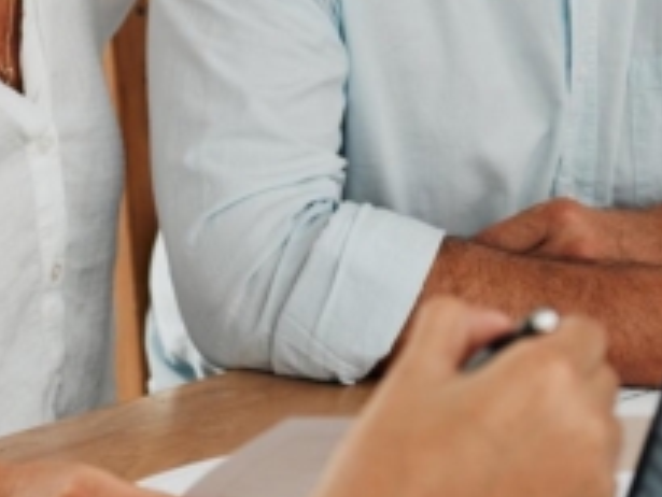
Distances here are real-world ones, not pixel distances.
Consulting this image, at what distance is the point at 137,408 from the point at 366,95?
1.23ft

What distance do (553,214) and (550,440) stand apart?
857mm

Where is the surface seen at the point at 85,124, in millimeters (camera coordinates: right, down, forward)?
(-168, -85, 1709)

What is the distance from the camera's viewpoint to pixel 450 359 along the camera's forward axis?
3.05 ft

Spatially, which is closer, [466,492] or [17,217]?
[466,492]

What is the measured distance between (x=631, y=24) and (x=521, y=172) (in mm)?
140

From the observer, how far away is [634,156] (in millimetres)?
1935

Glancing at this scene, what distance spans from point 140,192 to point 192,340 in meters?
0.21

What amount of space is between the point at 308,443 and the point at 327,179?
64 cm

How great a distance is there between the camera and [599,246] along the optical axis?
1.76 metres

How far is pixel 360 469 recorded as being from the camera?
89cm

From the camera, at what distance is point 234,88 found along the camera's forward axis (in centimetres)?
174

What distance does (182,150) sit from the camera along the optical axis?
1751mm

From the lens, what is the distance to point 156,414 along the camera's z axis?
5.16ft

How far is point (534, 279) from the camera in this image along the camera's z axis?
1.68 meters

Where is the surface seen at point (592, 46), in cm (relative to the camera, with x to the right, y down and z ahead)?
(20, -15, 190)

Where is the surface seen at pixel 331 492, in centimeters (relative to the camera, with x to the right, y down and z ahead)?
(0, 9, 89)

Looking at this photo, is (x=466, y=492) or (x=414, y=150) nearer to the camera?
(x=466, y=492)

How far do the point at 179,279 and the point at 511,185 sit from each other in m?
0.30

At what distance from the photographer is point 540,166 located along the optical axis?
192 centimetres
